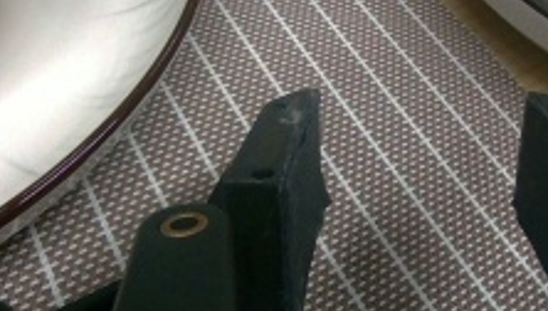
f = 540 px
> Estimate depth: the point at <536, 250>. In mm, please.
~88 millimetres
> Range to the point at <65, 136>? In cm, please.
~12.2 centimetres
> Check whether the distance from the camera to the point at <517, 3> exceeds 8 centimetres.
yep
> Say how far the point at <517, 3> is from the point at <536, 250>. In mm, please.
~67 millimetres
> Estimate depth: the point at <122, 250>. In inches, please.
~4.8 inches
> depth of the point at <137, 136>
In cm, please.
~13.6 centimetres
